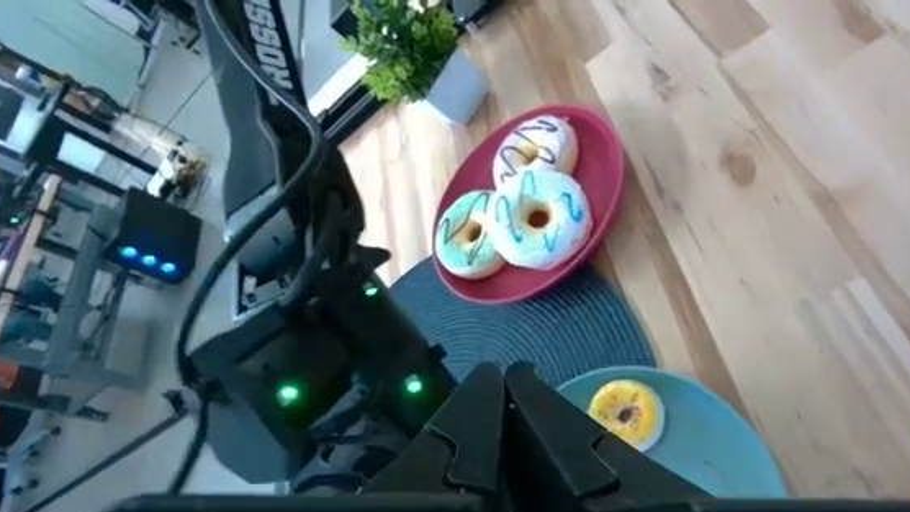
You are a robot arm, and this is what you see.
* **remaining TCP advance to the blue plate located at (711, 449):** 174 millimetres.
* **shift to point the fingers at the blue plate:** Right: 142 millimetres; down: 139 millimetres.
